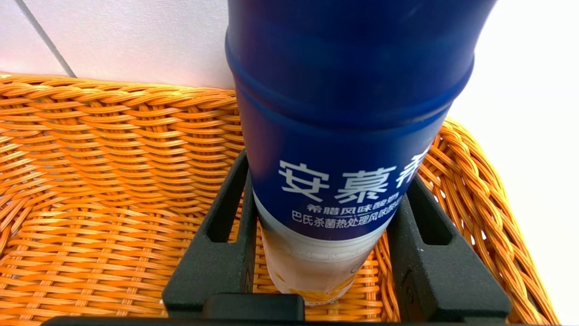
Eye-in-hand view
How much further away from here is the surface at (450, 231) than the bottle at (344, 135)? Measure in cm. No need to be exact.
3 centimetres
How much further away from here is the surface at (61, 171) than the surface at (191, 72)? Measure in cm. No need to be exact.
3 centimetres
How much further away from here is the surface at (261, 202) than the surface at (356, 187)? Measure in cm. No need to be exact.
2 centimetres
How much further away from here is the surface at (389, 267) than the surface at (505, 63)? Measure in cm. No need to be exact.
3 centimetres
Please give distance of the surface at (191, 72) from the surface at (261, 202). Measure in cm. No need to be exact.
10 centimetres
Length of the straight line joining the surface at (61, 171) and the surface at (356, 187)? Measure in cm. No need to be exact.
19 centimetres
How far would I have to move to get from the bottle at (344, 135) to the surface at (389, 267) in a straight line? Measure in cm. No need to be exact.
14 centimetres
